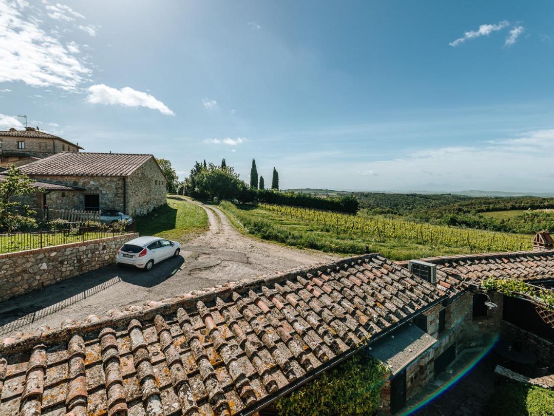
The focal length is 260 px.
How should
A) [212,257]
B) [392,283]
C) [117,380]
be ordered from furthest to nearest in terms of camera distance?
[212,257] > [392,283] > [117,380]

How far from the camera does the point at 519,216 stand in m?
56.3

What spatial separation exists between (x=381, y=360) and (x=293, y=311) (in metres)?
1.76

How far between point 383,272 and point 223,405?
5.80 m

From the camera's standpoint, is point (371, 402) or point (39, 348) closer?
point (39, 348)

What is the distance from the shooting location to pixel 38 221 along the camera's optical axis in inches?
676

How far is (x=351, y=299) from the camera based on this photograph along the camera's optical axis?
5.95 m

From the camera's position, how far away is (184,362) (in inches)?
144

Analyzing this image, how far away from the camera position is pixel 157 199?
1189 inches

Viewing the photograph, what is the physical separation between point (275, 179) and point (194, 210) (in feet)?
123

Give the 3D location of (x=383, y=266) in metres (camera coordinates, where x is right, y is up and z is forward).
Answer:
(3.24, -1.80, 7.99)

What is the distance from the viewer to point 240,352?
3.96 metres

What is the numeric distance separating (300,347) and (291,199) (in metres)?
47.4

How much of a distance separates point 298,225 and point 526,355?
23228 mm

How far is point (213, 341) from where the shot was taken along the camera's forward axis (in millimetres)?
4126

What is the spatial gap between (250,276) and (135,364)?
10484 millimetres

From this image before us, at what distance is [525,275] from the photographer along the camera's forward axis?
9599mm

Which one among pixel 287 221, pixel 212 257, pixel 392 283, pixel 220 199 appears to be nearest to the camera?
pixel 392 283

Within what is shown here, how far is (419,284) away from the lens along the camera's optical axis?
283 inches

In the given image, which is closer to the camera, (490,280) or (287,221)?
(490,280)

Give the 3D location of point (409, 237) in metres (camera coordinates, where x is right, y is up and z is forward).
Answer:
(13.39, -3.01, 26.63)

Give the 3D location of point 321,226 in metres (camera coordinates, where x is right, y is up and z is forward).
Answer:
(4.94, -2.12, 29.32)

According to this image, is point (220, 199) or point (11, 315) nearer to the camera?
point (11, 315)
